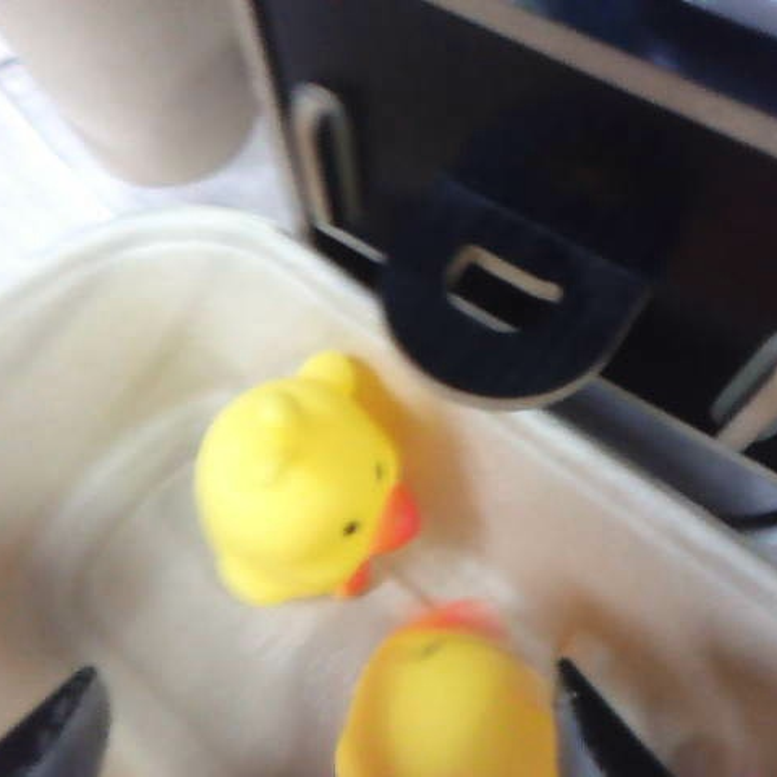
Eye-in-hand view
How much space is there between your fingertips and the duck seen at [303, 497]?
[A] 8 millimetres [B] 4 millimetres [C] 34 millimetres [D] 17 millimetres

C

